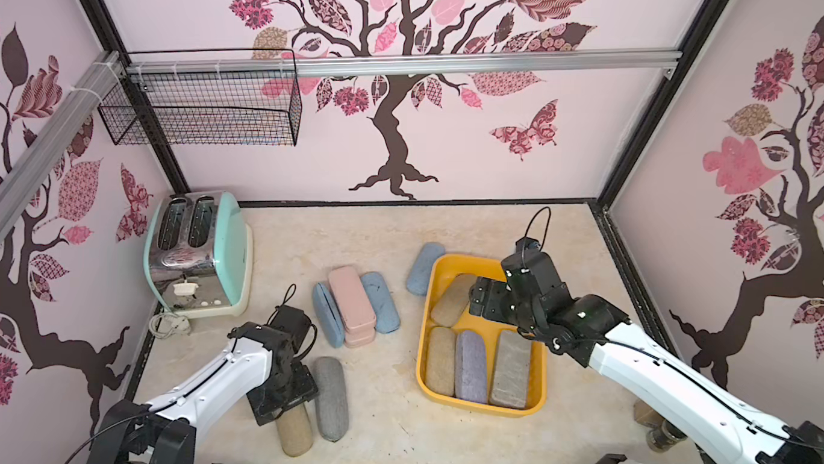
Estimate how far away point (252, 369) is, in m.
0.579
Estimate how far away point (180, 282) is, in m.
0.903
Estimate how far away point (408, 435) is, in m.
0.841
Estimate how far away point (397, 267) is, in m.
1.089
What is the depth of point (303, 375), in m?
0.792
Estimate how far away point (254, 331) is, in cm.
64.2
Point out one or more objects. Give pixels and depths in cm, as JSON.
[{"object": "mint chrome toaster", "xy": [197, 247], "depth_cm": 89.6}, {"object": "white toaster power cord", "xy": [162, 325], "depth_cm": 99.0}]
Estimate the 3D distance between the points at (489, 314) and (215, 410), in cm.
43.3
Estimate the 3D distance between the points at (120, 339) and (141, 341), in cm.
7.7
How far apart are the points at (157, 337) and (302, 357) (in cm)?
41.3
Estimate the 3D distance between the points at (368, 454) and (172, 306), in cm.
52.1
